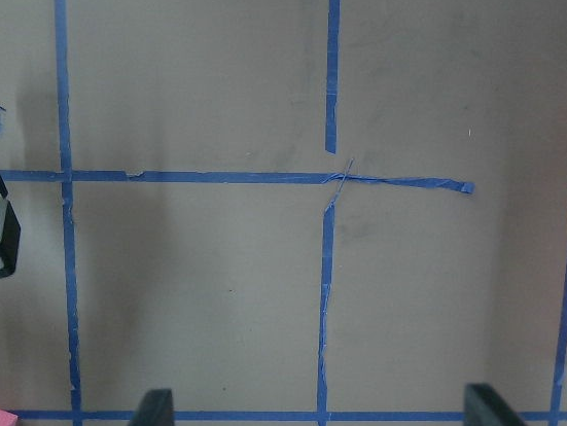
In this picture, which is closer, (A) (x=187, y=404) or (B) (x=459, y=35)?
(B) (x=459, y=35)

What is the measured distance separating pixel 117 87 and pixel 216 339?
25.1 centimetres

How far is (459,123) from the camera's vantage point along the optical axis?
0.44 m

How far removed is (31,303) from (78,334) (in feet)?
0.18

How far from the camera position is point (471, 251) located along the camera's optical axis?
457mm

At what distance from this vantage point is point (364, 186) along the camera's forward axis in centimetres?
44.7

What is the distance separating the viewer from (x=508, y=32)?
43.5 cm

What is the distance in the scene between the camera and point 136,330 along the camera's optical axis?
0.46m

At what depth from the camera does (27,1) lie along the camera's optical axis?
0.42 metres

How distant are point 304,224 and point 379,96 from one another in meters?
0.14

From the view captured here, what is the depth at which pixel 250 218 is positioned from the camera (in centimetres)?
44.8

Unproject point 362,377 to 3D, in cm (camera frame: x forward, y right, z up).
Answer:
(46.7, 7.8, -16.2)

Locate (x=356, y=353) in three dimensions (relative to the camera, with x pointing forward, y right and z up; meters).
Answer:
(0.465, 0.071, -0.138)

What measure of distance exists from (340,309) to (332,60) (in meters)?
0.23

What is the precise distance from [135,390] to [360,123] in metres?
0.34

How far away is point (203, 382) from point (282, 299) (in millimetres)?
114

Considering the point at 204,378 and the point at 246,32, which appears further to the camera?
the point at 204,378

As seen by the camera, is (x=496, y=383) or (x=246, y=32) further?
(x=496, y=383)

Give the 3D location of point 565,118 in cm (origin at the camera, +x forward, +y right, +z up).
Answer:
(44.5, 26.1, 8.7)

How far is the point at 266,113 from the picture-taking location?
437 millimetres

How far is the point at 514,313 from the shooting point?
0.46 m
